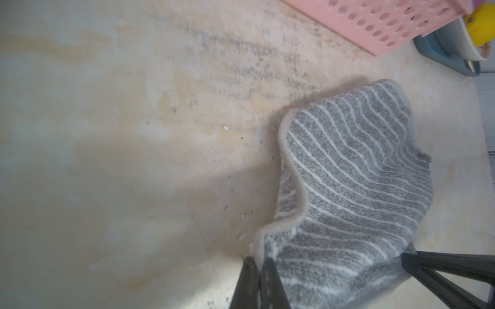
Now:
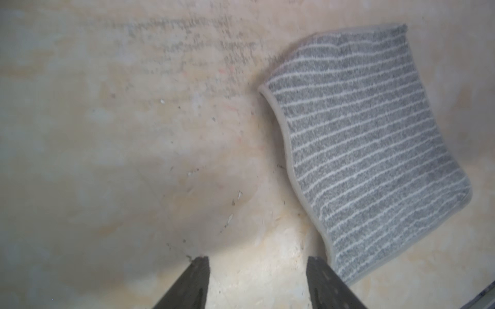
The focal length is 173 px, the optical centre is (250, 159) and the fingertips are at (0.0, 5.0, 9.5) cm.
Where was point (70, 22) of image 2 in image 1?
[139, 10]
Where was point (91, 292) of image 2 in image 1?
out of view
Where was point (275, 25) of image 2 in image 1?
[333, 74]
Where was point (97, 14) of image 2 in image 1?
[171, 11]
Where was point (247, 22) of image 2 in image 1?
[311, 64]
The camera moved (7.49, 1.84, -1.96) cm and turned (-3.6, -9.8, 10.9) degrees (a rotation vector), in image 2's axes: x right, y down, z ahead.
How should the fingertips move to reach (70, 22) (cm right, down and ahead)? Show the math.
In image 1: (139, 10)
Lens distortion: small
Corrected for the turn = (139, 10) rotated by (3.6, 9.8, -10.9) degrees = (148, 27)
Disparity in x = 148 - 70 = 78 px
Pixels from centre = 148 - 250 = -102 px
Depth = (focal length * move right - pixels from centre * move ahead) / disparity = (173 * 7.49 - (-102) * (-1.96)) / 78 = (1295.77 - 199.92) / 78 = 1095.85 / 78 = 14.0 cm
Right of the camera: about -14.6 cm
Down from the camera: about -10.4 cm
Offset = (right, down, depth) - fingertips = (-14.6, -10.4, 14.0) - (0.0, 5.0, 9.5) = (-14.6, -15.4, 4.5) cm
If I closed now, would that point be between the fingertips? no
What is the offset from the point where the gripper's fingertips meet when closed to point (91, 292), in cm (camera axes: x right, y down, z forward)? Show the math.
In image 1: out of view, so can't triangulate
Estimated depth: about 12.2 cm
Right of the camera: about -11.3 cm
Down from the camera: about 8.8 cm
Offset = (right, down, depth) - fingertips = (-11.3, 8.8, 12.2) - (0.0, 5.0, 9.5) = (-11.3, 3.8, 2.7) cm
If I closed now, would that point be between the fingertips? no
